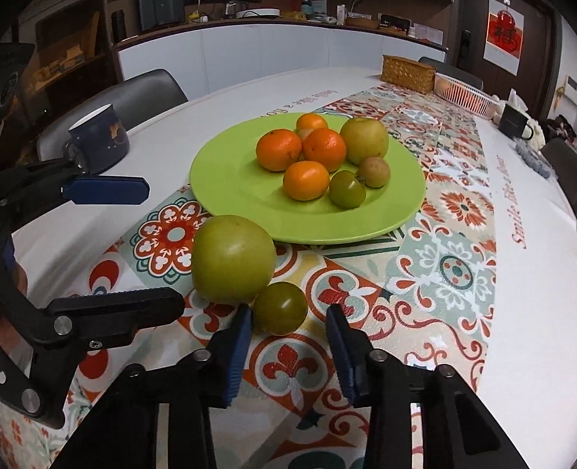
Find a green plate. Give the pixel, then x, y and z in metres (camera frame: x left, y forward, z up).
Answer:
[224,181], at (0.054, 0.195, 0.045)

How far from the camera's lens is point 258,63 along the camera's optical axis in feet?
3.484

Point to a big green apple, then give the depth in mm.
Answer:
(233, 259), 107 mm

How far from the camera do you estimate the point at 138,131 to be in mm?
353

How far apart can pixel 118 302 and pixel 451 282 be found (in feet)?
0.622

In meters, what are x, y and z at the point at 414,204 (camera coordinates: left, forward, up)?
(-0.096, 0.163, 0.024)

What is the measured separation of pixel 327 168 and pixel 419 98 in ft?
1.774

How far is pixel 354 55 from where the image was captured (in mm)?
1397

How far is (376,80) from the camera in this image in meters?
0.609

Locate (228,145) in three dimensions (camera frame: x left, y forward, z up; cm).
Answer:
(6.4, 23.7, 9.5)

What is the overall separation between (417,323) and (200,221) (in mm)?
173

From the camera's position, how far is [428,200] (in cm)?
19.9

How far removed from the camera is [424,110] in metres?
0.408

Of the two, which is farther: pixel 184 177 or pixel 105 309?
pixel 184 177

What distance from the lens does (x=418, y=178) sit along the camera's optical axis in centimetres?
18.7

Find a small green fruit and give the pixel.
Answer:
(280,308)

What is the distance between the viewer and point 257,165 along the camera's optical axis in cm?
22.5

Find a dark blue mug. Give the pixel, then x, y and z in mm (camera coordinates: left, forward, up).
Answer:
(99, 137), at (254, 225, 136)

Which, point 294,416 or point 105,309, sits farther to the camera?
point 294,416

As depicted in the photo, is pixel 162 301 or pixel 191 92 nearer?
pixel 162 301

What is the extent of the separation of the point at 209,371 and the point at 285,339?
5.8cm
